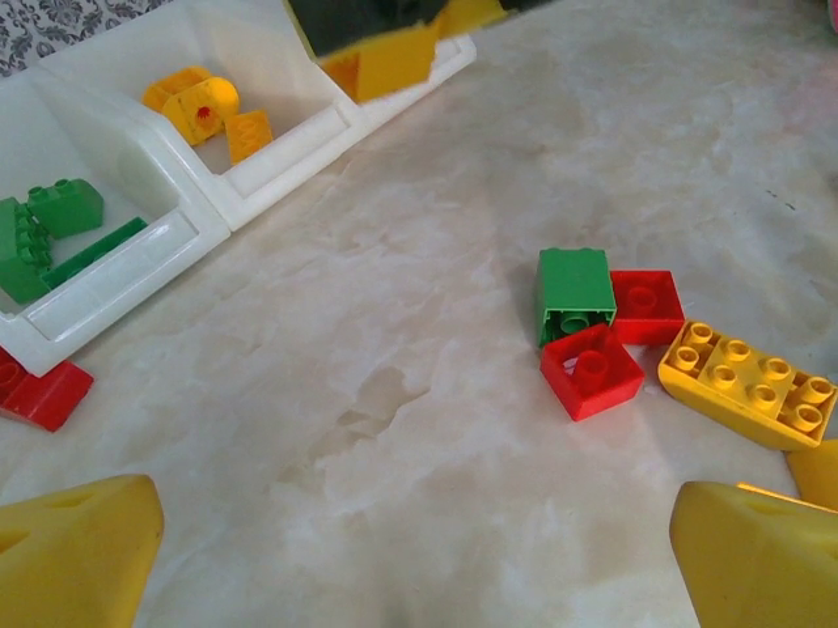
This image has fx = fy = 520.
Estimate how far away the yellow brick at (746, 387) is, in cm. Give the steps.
True span: about 3.5 cm
Edge pixels: (729, 426), (763, 352)
Span in pixels = sqrt((763 - 729)^2 + (426 - 352)^2) = 81 px
Depth = focal length * true span / span in pixels = 520 * 3.5 / 81 = 22.5 cm
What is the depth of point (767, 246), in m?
0.286
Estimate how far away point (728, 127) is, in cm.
35.6
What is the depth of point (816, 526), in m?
0.073
